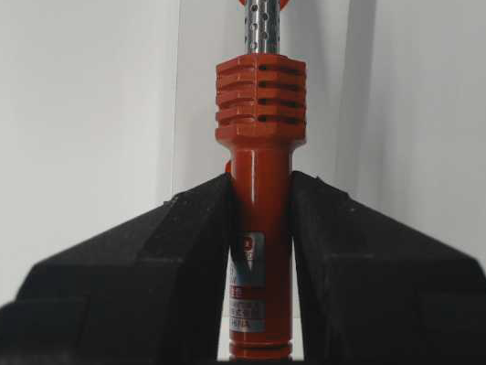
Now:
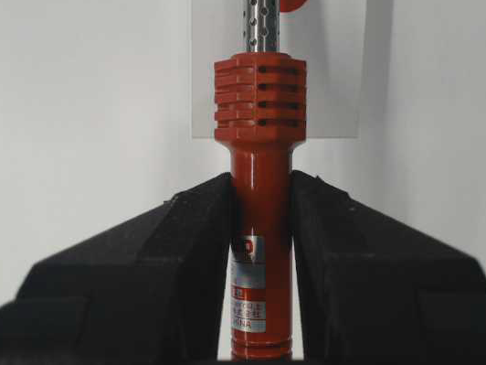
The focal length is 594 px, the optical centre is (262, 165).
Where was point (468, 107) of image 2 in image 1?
hidden
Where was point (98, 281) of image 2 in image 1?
on the gripper
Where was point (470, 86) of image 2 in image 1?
hidden
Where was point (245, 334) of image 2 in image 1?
moved
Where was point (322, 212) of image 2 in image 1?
on the gripper
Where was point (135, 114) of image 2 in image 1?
hidden
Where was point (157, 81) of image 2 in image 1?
hidden
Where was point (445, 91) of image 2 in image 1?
hidden
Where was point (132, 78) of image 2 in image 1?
hidden
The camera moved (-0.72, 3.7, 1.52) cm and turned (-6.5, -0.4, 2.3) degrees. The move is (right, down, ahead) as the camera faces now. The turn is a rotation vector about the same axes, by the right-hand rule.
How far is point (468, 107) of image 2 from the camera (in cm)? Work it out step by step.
Match in image 1: hidden, so can't triangulate
Depth ≈ 21.8 cm
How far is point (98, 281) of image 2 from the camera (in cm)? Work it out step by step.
Match in image 1: it moves with the camera, so can't triangulate
Depth ≈ 7.8 cm
